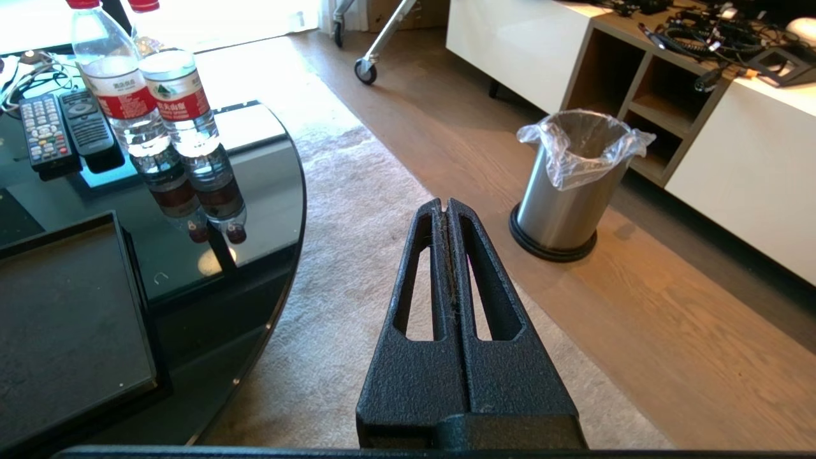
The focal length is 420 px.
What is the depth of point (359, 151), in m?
1.339
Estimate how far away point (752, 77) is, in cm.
85.1
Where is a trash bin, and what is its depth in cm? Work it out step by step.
Position in the image: (588, 142)
Edge pixels: (523, 247), (598, 113)
Size in pixels = sqrt((598 - 523)**2 + (247 - 113)**2) = 154 px
True size ~ 36.5 cm
Distance from the camera = focal length * true size / size in pixels = 420 * 36.5 / 154 = 99.5 cm
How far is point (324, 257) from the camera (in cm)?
103.4
